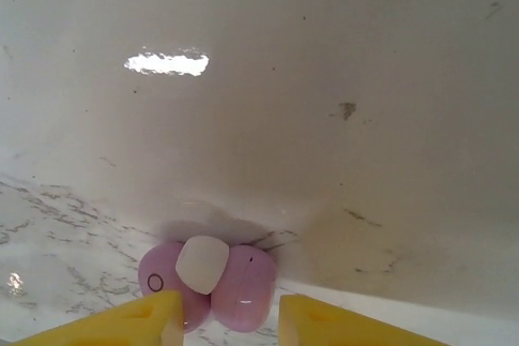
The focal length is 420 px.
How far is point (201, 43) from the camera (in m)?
0.072
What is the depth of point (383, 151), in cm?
7.4
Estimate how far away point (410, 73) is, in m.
0.064
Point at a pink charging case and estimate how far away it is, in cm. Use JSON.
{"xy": [242, 296], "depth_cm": 9.0}
